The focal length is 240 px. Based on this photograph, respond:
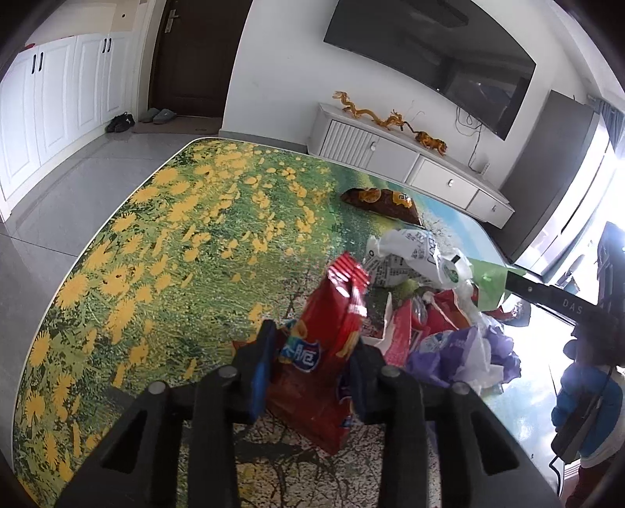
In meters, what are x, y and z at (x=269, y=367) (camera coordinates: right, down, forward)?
(-0.016, 0.041, 0.088)

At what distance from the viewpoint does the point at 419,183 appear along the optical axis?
141.0 cm

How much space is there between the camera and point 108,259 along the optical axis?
0.475ft

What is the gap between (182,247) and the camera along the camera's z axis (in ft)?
0.583

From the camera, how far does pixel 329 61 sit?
1.057 metres

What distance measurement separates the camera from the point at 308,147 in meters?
1.372

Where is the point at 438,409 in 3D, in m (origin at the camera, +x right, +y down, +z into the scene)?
(0.044, 0.049, 0.061)

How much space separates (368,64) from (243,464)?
1.686m

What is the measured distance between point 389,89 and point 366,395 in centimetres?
167.4

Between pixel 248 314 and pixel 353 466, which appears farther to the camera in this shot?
pixel 248 314

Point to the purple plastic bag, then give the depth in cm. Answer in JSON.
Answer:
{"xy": [465, 354], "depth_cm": 10.3}

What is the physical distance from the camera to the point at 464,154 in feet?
4.935

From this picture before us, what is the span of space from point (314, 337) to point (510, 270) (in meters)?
0.228

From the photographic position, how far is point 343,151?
1.259m

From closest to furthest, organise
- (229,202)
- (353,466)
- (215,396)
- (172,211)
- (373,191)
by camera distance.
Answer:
1. (215,396)
2. (353,466)
3. (172,211)
4. (229,202)
5. (373,191)

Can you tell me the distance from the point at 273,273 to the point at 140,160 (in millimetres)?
1480

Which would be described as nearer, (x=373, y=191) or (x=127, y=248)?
(x=127, y=248)

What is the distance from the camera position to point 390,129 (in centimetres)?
128.7

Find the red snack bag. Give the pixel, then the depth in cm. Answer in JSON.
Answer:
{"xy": [324, 352], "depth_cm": 9.0}
